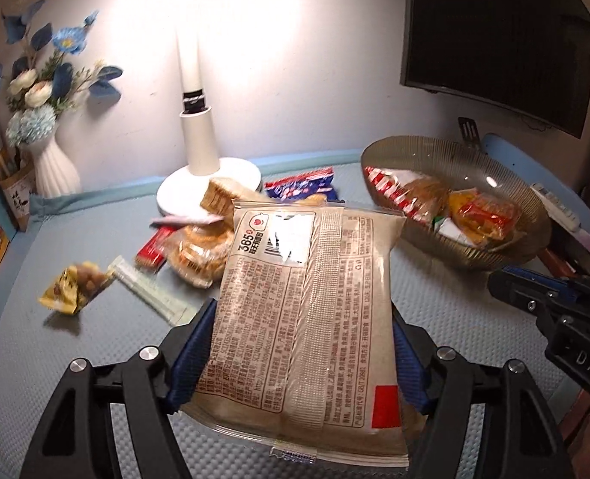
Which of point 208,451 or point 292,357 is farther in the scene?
point 208,451

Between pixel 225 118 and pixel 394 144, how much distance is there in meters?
0.279

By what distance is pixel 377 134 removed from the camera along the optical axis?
49.0 cm

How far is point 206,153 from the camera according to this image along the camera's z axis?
0.356 metres

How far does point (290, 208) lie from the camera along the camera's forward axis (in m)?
0.125

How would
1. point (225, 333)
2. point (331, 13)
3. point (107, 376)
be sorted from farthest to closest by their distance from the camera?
1. point (331, 13)
2. point (225, 333)
3. point (107, 376)

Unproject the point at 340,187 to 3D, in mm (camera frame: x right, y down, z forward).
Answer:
(66, -75, 374)

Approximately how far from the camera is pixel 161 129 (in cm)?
38.6

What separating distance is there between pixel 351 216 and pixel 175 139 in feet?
1.329

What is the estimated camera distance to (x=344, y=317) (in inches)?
3.63

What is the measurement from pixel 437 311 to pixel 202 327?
8.61 inches

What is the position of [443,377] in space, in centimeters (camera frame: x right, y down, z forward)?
(4.4, 4.1, 6.1)

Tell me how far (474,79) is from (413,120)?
174 mm

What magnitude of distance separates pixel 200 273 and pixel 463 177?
1.321 feet

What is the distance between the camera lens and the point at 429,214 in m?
0.252

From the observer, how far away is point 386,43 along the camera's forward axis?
36.3cm

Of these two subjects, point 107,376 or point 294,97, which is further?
point 294,97

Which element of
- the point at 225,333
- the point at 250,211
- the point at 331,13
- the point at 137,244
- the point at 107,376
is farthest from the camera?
the point at 331,13

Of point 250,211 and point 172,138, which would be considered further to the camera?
point 172,138

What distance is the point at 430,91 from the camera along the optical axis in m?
0.341

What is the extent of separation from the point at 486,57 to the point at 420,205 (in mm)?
356

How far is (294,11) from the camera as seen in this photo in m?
0.304

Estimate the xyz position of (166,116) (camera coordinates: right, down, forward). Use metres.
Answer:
(-0.219, -0.207, 0.374)
